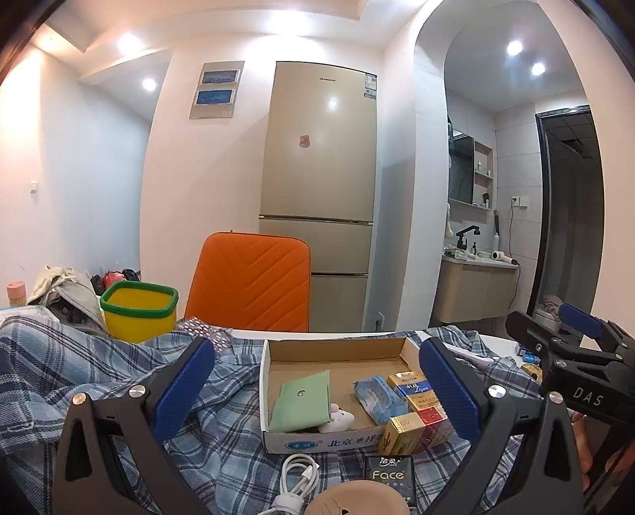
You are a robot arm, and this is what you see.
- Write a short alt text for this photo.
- Robot grippers above a cluttered surface in a home, with a fridge and a washbasin behind.
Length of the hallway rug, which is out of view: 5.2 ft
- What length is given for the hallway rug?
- 5.2 ft
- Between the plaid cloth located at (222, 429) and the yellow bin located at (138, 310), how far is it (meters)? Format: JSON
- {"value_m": 0.212}
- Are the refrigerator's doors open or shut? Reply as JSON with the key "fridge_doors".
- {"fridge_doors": "shut"}
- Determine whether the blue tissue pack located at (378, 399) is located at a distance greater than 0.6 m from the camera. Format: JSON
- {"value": false}
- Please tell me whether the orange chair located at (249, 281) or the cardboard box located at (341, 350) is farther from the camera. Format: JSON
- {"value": "orange chair"}
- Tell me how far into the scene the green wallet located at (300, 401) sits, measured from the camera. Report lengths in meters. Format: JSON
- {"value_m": 0.245}
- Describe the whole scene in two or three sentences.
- Robotic gripper arms reach over a surface covered in checked fabric, where an open box holds several small items. Behind it are an orange chair, a tall refrigerator and a yellow bin with a green rim. An arched opening on the right leads to a washbasin area.
